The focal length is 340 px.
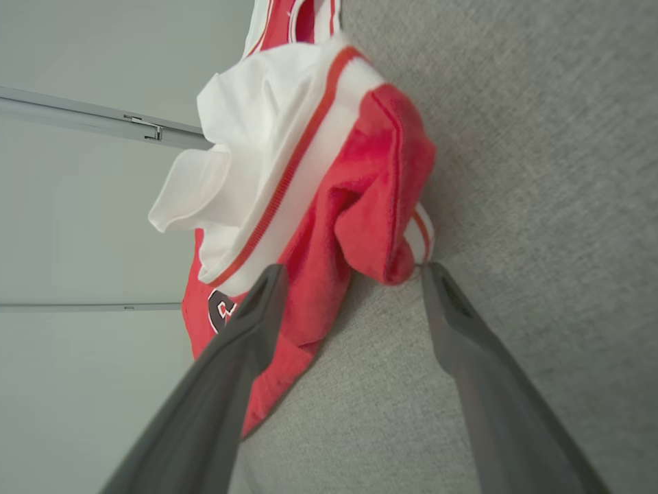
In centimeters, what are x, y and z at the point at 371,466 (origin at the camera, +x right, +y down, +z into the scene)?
(1.9, 9.8, 15.0)

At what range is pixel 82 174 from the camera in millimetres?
814

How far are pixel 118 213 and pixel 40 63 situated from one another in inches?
16.65

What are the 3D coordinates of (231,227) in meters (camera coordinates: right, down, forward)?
(-0.038, -0.008, 0.134)

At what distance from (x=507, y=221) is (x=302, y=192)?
0.063 meters

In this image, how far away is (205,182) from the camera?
5.48 inches

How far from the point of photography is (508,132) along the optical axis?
0.281 ft

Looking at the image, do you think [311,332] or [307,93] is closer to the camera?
[307,93]

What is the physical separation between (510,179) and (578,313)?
0.118ft

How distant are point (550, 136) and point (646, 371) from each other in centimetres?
5.5

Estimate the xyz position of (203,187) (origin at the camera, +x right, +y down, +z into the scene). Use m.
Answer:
(-0.051, -0.024, 0.139)

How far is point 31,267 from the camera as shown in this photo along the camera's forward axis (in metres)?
1.056

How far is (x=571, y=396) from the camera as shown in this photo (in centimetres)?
7.9

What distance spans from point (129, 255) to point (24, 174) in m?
0.397

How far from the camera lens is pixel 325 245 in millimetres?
111

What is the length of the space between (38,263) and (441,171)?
132.5cm

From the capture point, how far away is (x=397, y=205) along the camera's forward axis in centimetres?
8.0

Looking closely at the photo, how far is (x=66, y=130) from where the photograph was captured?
0.712 metres

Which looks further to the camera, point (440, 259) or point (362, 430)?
point (362, 430)

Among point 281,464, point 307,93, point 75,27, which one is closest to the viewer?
point 307,93

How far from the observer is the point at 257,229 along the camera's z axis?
0.121 metres

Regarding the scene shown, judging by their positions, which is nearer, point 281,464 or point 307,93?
point 307,93

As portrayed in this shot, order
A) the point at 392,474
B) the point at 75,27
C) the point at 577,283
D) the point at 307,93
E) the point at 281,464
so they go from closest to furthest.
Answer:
the point at 577,283 → the point at 307,93 → the point at 392,474 → the point at 281,464 → the point at 75,27
